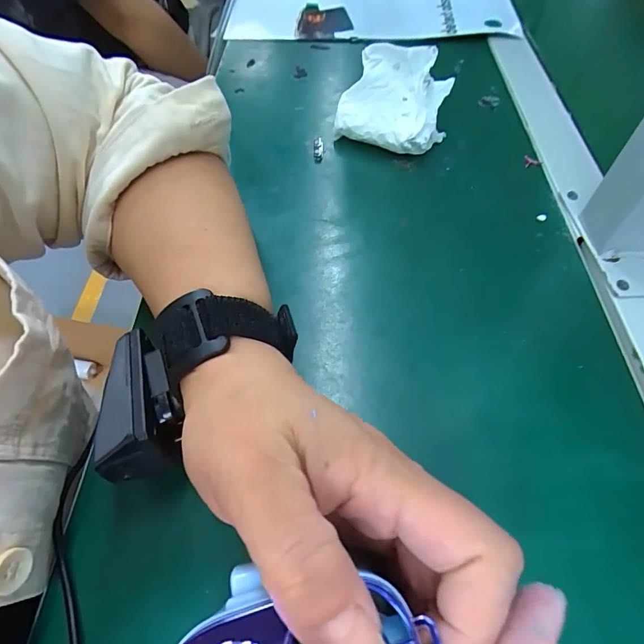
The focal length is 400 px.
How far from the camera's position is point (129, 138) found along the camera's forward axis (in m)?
0.21

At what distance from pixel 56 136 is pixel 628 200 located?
1.060 ft

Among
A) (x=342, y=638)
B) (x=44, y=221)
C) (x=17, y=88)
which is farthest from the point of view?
(x=44, y=221)

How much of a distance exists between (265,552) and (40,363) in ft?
0.44

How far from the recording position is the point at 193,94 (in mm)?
212

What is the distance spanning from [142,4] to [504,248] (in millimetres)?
639

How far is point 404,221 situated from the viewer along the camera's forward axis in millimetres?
309

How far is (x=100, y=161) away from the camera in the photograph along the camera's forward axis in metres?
0.22

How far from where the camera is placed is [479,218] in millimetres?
305

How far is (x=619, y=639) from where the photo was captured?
16.3 cm

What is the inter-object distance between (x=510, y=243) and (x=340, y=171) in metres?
0.15

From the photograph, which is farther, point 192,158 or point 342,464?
point 192,158

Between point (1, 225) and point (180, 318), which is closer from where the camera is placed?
point (180, 318)

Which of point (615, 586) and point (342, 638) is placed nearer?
point (342, 638)

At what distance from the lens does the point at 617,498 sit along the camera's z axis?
0.19 m

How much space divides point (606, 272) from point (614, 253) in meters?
0.01

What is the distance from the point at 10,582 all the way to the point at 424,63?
1.289ft

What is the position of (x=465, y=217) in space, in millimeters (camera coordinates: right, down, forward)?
(111, -80, 307)

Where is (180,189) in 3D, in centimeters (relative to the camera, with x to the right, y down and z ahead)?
(-7.5, -7.1, 21.2)

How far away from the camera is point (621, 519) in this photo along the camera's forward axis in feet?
0.61

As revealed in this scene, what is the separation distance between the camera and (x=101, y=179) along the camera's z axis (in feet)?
0.70

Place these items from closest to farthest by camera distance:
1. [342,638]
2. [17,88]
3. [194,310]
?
[342,638]
[194,310]
[17,88]

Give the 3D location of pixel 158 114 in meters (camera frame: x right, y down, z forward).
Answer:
(-0.088, -0.111, 0.213)
